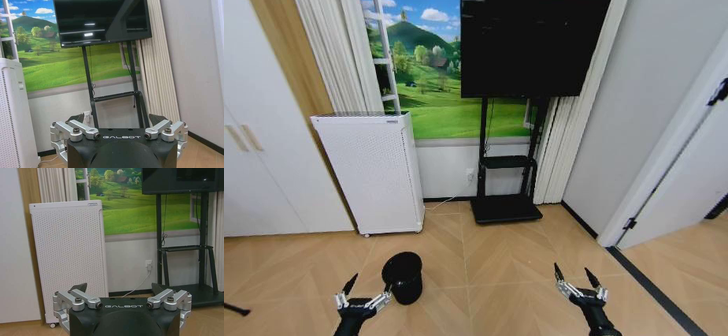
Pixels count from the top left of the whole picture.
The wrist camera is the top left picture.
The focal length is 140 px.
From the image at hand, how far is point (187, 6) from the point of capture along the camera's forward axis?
1.275 m

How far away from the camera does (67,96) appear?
5.339ft

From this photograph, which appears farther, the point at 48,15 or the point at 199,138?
the point at 48,15

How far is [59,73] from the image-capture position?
1.607 m

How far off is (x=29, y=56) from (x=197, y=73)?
179.7cm

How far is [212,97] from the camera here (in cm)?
118.1

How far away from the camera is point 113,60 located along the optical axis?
1685 millimetres

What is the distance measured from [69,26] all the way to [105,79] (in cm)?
69.8

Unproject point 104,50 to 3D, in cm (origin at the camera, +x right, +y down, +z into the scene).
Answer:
(-7.7, -42.2, 166.6)

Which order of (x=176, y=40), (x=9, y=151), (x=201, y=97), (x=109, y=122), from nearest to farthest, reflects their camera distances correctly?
(x=9, y=151) < (x=201, y=97) < (x=176, y=40) < (x=109, y=122)

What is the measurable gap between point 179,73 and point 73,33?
1.236 meters

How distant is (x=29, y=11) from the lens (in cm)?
154.6

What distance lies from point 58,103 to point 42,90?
23.5 cm

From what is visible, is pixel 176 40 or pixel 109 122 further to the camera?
pixel 109 122

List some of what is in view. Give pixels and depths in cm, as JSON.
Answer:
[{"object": "tv", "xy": [102, 19], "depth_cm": 140.8}]

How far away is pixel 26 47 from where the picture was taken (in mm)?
1550

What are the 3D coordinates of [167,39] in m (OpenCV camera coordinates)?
(0.694, -0.547, 1.647)

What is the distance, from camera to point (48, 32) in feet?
5.173
